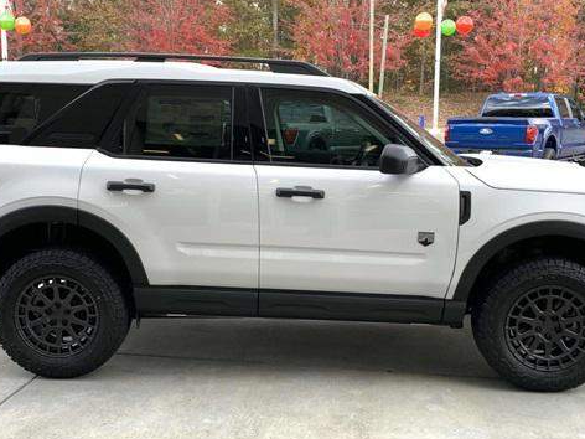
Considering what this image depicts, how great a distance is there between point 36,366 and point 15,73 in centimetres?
173

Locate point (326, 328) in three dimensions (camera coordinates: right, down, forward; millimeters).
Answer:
(256, 813, 4968)

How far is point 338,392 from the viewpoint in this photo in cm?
380

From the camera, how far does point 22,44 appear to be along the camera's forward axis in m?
32.5

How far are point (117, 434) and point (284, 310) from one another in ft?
3.64

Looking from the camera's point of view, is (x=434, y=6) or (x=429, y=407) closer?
(x=429, y=407)

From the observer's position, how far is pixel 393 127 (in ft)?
12.3

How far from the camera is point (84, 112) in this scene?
3.87m

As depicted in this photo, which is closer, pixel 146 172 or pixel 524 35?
pixel 146 172

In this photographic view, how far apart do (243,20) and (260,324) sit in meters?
35.0

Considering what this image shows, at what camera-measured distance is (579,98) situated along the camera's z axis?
1638 inches

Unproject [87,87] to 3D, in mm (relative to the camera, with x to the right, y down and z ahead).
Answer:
(-1211, -780, 3878)

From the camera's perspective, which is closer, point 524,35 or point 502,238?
point 502,238

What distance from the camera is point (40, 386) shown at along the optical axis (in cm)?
388

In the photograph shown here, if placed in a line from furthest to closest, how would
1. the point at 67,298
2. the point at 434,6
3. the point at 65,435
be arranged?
1. the point at 434,6
2. the point at 67,298
3. the point at 65,435

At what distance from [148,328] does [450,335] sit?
2.24 metres

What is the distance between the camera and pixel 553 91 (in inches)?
1352

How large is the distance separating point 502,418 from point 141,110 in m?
2.63

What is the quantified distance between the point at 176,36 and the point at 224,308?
26.5m

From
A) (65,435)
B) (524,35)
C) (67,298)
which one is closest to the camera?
(65,435)

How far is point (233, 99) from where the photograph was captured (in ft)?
12.6

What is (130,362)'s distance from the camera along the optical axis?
426cm

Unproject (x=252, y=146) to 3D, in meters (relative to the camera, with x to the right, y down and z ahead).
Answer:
(-0.23, -0.42, 3.80)
